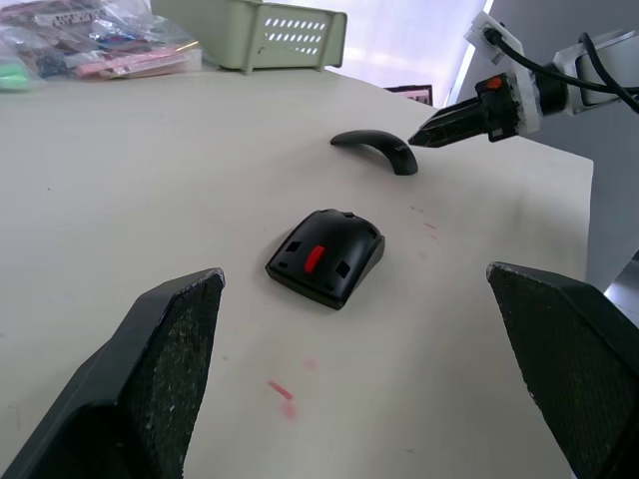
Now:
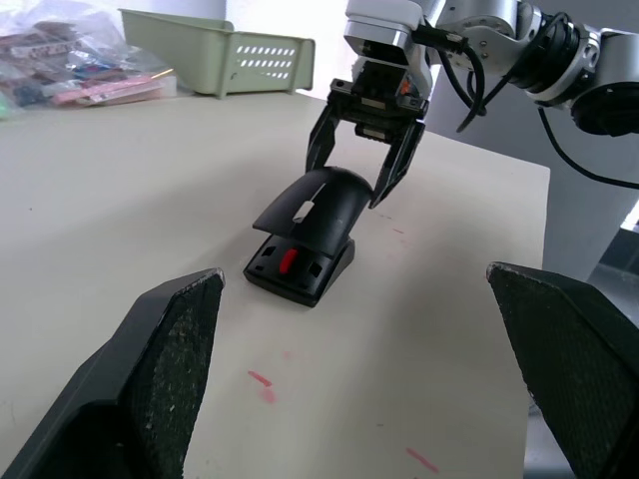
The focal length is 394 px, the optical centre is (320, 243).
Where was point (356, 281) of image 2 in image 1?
[386, 281]
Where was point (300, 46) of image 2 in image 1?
[331, 20]
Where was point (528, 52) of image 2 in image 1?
moved
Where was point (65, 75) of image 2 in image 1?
[88, 45]
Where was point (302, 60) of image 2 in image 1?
[332, 35]
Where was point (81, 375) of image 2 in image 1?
on the gripper
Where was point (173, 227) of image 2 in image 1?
[193, 212]
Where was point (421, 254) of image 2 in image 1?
[455, 253]
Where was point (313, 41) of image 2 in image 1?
[344, 14]
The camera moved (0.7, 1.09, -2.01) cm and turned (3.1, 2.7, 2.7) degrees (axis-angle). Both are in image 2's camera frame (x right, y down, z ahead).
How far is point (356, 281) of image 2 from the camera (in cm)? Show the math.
Match in image 1: (386, 281)
Lens distortion: small
Corrected for the turn = (386, 281) rotated by (-3.1, -2.7, -2.7) degrees = (370, 300)
Disparity in y = 300 - 281 = 19 px
Pixels from centre = 300 - 243 = 57 px
Depth = (focal length * move down - pixels from centre * move ahead) / disparity = (394 * 1.09 - 57 * (-2.01)) / 19 = (429.46 - (-114.57)) / 19 = 544.03 / 19 = 28.6 cm
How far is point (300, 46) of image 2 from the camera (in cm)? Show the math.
Match in image 1: (331, 20)
Lens distortion: small
Corrected for the turn = (331, 20) rotated by (-3.1, -2.7, -2.7) degrees = (303, 47)
Disparity in x = 303 - 300 = 3 px, too small to triangulate
Depth by eye ≈ 80.9 cm
